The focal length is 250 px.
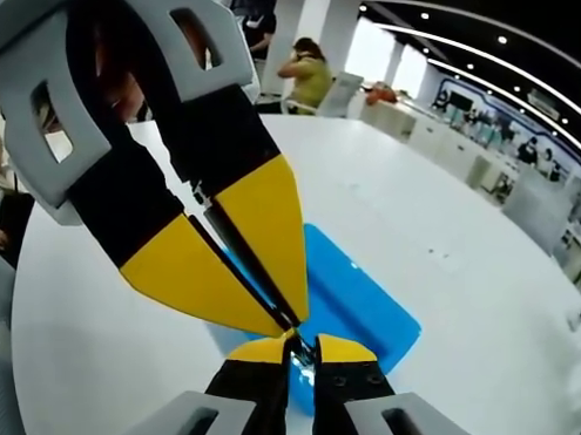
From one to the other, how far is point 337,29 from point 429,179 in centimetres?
364.5

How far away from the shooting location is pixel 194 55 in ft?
0.166

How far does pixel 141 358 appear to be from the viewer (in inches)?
6.34

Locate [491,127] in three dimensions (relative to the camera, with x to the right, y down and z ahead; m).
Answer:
(3.941, -1.786, 3.475)

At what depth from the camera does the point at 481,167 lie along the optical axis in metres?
2.152

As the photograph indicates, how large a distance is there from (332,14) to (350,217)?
3873 millimetres

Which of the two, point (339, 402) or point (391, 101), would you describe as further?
point (391, 101)

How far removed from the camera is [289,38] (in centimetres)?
334.7

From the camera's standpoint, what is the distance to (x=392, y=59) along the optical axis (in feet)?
13.791

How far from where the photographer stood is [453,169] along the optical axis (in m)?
2.044

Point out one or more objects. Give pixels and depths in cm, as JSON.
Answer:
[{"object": "tweezers", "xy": [240, 250], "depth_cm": 6.3}]

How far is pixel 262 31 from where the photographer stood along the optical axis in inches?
74.46

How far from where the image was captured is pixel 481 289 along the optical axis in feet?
1.041

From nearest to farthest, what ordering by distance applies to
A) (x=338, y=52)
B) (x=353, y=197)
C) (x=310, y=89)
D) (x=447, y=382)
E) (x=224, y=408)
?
(x=224, y=408) → (x=447, y=382) → (x=353, y=197) → (x=310, y=89) → (x=338, y=52)

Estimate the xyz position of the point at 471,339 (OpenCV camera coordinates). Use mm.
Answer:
(237, 164, 235)

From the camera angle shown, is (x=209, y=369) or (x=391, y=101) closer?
(x=209, y=369)

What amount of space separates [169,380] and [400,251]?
347 mm

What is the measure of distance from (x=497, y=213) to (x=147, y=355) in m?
0.936
